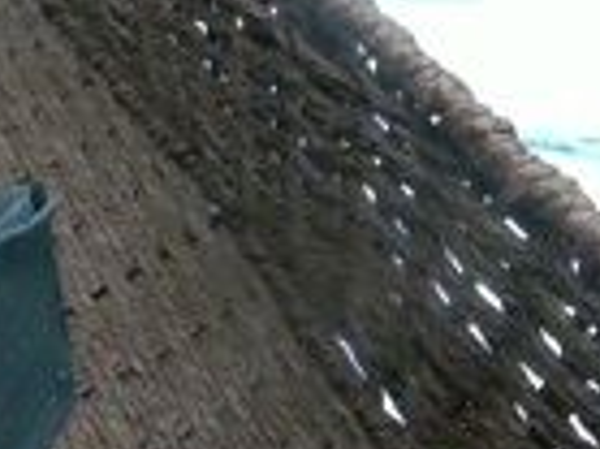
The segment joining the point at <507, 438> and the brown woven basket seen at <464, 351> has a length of 2.1 cm.
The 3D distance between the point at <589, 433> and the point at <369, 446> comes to 8.8 cm.
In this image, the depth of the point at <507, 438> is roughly 19.0 cm.
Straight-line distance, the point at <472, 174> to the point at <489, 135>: 0.9 cm.
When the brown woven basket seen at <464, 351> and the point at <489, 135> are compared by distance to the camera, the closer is the point at <489, 135>.
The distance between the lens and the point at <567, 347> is 15.7 cm.
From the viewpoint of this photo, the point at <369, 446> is 24.2 cm away.
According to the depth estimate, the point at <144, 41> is 27.7 cm from the camera.
